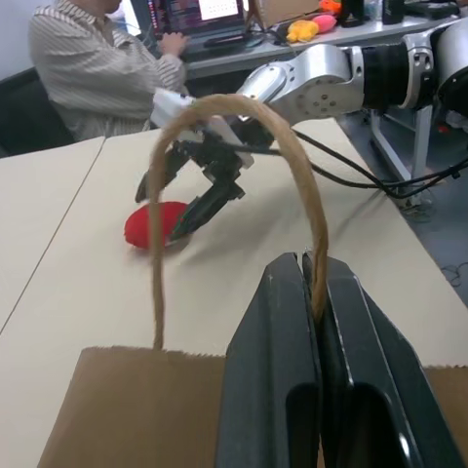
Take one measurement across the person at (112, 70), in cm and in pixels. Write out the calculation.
Actual size ≈ 37.4 cm
Endpoints: (36, 70), (185, 70)
Size in pixels = 185 − 36 = 149 px
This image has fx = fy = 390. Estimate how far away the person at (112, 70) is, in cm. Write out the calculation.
Depth = focal length × actual size / size in pixels = 390 × 37.4 / 149 = 97.9 cm
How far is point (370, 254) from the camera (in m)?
0.363
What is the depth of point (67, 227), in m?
0.492
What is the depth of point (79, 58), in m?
0.904
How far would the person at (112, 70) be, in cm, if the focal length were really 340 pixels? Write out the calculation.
Depth = focal length × actual size / size in pixels = 340 × 37.4 / 149 = 85.3 cm
